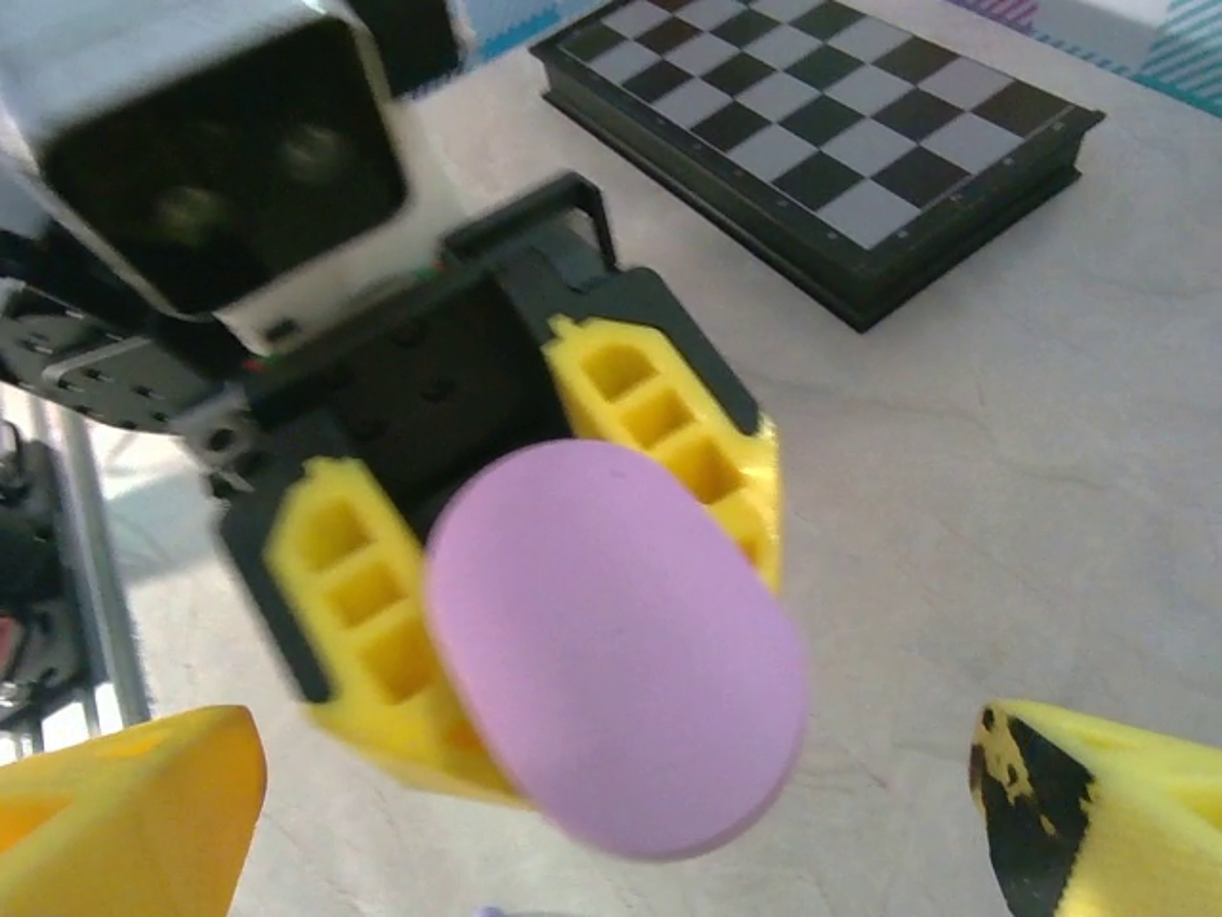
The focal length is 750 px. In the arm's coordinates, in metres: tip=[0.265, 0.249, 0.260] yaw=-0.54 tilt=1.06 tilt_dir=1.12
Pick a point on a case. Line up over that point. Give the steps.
Case: pixel (611, 650)
Where the gripper would land: (614, 744)
Offset right in the image ≈ 0.001 m
Offset up in the image ≈ 0.011 m
Image right, in the arm's axes = (cos(yaw), sin(yaw)) = (cos(-0.54), sin(-0.54)) = (0.858, -0.514)
Image up, in the arm's axes = (-sin(yaw), cos(yaw)) = (0.514, 0.858)
Move = offset right × image right + offset up × image up = 0.001 × (0.858, -0.514) + 0.011 × (0.514, 0.858) = (0.007, 0.009) m
Target = tip + move = (0.265, 0.249) + (0.007, 0.009) = (0.272, 0.258) m
Distance to move = √(0.007² + 0.009²) = 0.011 m
Lined up already (within 0.02 m)? 0.011 < 0.02, so yes
